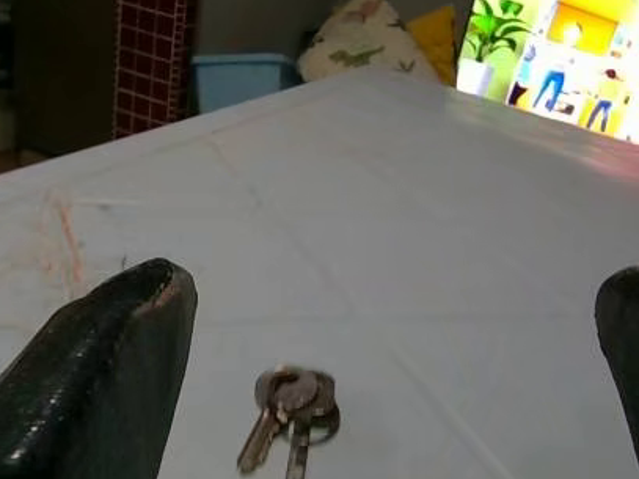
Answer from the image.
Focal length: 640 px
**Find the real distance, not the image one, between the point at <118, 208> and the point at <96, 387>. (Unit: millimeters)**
282 millimeters

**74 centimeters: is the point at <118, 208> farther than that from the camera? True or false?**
false

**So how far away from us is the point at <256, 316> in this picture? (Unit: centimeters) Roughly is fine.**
27 centimeters

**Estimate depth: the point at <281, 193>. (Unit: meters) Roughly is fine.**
0.39 meters

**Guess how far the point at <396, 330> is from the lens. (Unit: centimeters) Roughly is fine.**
28 centimeters

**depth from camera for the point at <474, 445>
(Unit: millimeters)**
218 millimeters

